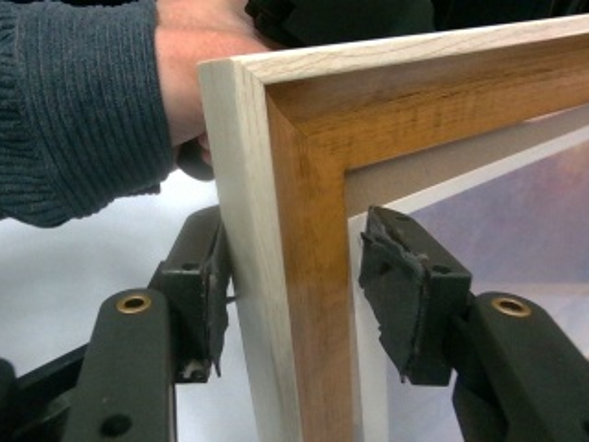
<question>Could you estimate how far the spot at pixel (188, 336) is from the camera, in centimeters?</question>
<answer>7.3 centimeters</answer>
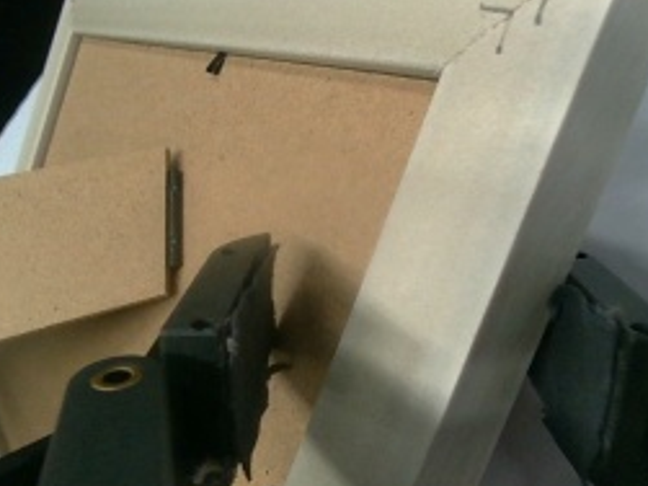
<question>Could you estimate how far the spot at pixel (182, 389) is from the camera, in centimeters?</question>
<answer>7.0 centimeters</answer>
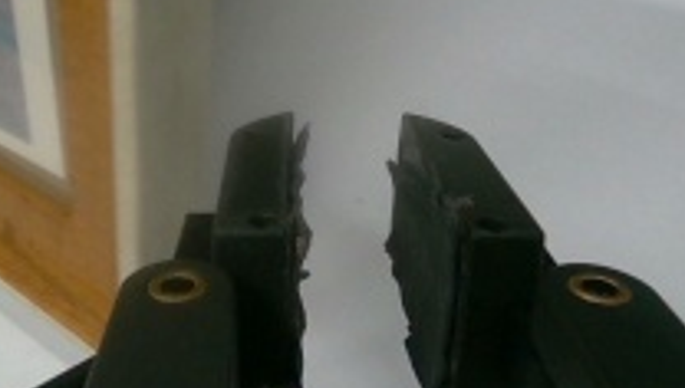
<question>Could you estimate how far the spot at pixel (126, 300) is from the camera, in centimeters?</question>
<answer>7.0 centimeters</answer>
